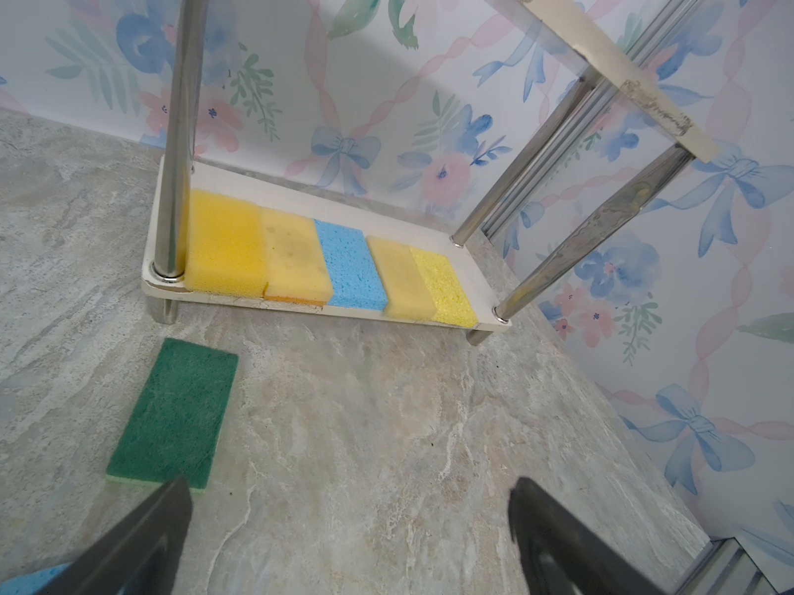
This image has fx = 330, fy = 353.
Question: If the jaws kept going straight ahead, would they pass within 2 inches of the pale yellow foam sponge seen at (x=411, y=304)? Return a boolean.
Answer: false

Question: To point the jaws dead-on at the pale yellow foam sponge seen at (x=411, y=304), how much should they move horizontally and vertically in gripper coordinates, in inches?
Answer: right 3.1 inches and down 3.6 inches

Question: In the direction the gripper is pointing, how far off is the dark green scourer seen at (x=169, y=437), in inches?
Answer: 5.3 inches

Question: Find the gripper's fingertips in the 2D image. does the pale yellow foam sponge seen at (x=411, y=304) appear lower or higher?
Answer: higher

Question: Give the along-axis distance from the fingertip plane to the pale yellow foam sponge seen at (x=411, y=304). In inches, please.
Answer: 11.7 inches

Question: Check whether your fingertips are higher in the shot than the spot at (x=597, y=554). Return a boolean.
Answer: true

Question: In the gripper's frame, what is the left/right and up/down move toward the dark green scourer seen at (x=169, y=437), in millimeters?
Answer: left 141 millimeters and down 119 millimeters

